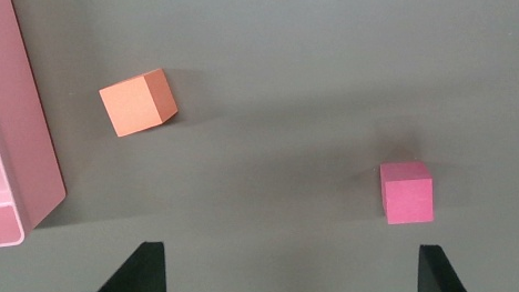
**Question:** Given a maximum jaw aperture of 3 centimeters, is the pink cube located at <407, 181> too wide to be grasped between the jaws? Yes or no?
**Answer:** yes

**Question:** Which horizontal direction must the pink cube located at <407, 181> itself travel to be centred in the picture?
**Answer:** left

